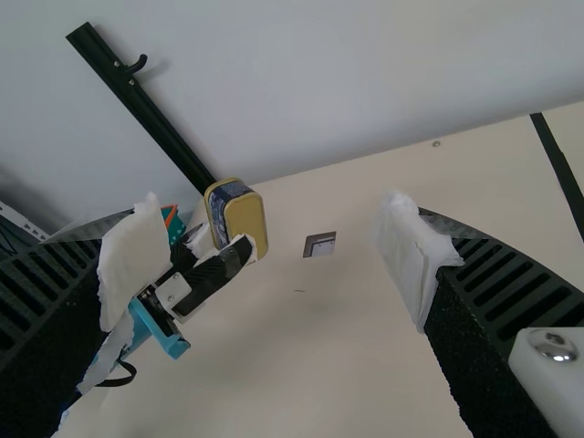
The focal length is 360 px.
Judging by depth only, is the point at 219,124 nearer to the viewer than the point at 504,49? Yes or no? no
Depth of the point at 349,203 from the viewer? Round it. 0.70 meters
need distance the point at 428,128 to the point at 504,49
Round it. 0.19 meters
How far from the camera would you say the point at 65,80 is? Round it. 0.83 meters
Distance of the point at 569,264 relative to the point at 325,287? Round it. 0.33 meters
